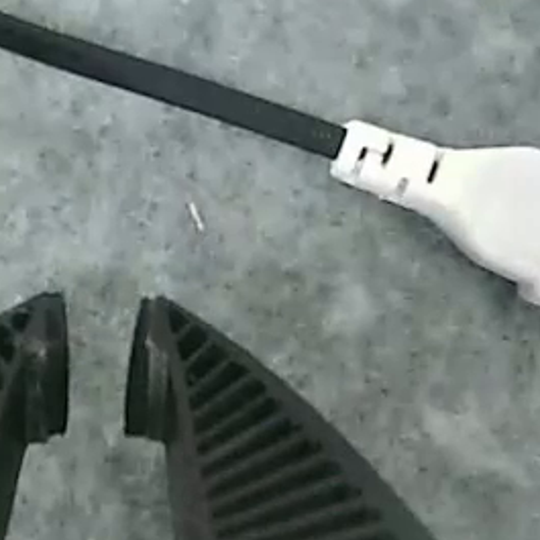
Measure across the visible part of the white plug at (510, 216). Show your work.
Actual span ≈ 1.9 cm
Endpoints: (503, 276), (520, 147)
Apparent span = √((520 - 503)² + (276 - 147)²) = 130 px
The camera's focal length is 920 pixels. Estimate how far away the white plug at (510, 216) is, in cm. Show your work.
Distance = focal length · actual span / apparent span = 920 · 1.9 / 130 = 13.4 cm
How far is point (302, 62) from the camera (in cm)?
14.6
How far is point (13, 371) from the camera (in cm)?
10.8
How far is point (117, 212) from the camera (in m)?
0.140
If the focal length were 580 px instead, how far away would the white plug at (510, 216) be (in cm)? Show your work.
Distance = focal length · actual span / apparent span = 580 · 1.9 / 130 = 8.5 cm
